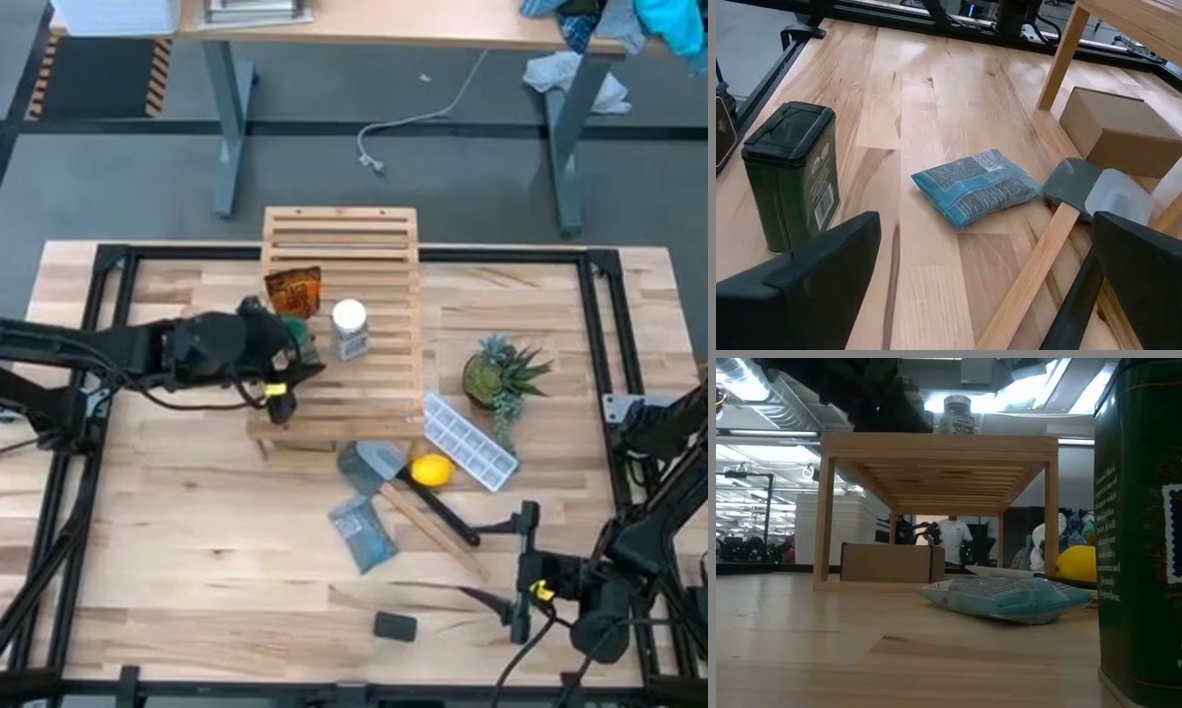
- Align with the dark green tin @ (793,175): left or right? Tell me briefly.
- Going by the photo, left.
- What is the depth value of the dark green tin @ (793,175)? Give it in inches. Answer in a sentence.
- It's 6.5 in away.
